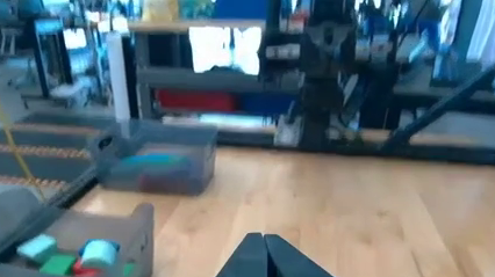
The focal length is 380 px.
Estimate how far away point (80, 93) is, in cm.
427.1
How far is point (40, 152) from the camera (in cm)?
299.1
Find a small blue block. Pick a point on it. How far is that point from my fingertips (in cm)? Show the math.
Where the fingertips would meet: at (262, 257), depth ≈ 11.0 cm
Small blue block: at (36, 249), depth ≈ 44.5 cm
Ahead = object depth - fingertip depth = 44.5 - 11.0 = 33.5 cm
Right of the fingertips ≈ -23.7 cm
Down from the fingertips ≈ 5.0 cm
Distance = √(ahead² + right² + down²) = √(33.5² + (-23.7)² + 5.0²) = 41.3 cm
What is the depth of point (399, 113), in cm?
105.3
